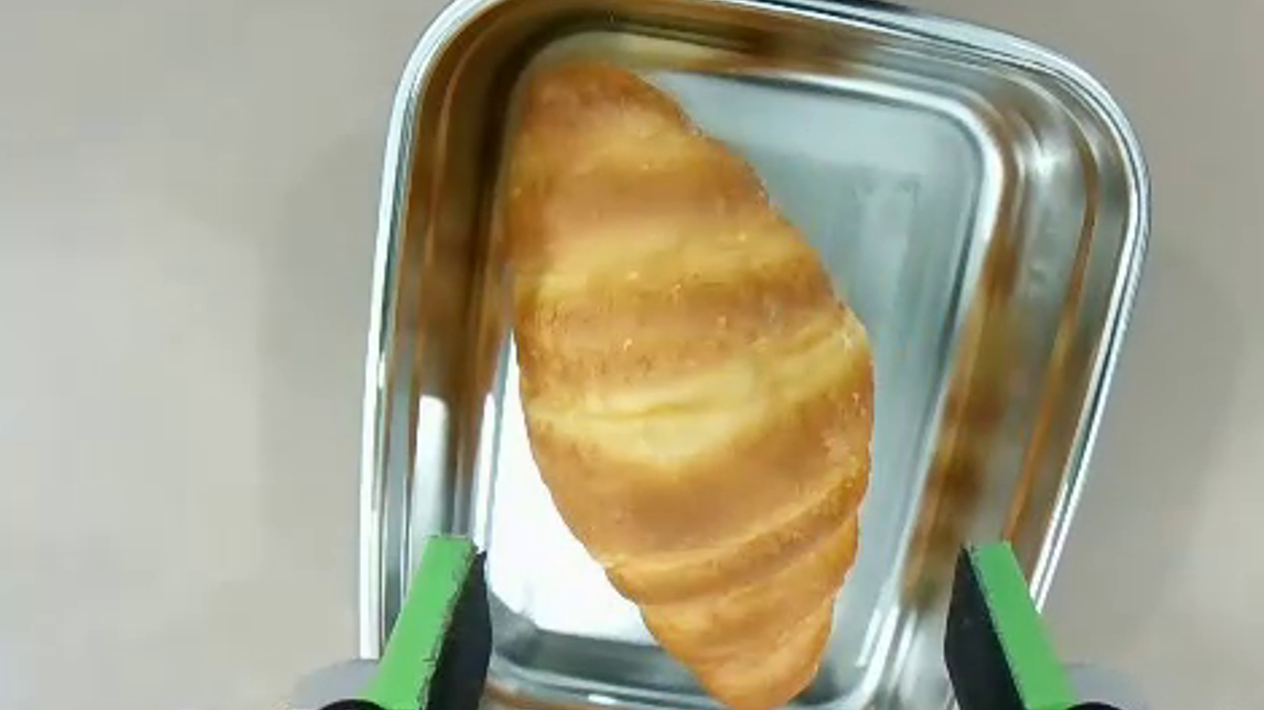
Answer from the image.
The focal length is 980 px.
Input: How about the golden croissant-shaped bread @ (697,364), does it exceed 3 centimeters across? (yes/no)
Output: yes
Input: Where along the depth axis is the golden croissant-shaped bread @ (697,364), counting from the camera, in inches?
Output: The golden croissant-shaped bread @ (697,364) sits about 6.7 inches away.
